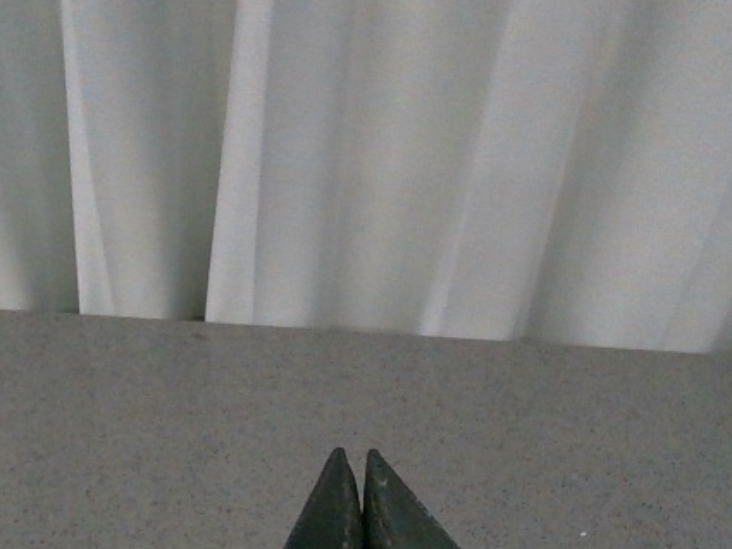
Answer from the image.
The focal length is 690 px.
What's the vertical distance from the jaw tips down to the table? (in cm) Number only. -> 26.1
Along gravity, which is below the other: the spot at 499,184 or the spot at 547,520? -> spot at 547,520
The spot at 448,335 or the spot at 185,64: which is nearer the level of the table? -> spot at 448,335
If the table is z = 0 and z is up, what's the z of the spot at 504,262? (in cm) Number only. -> 8.4
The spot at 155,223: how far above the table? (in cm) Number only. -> 10.3
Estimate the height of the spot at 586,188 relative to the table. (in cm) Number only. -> 14.8
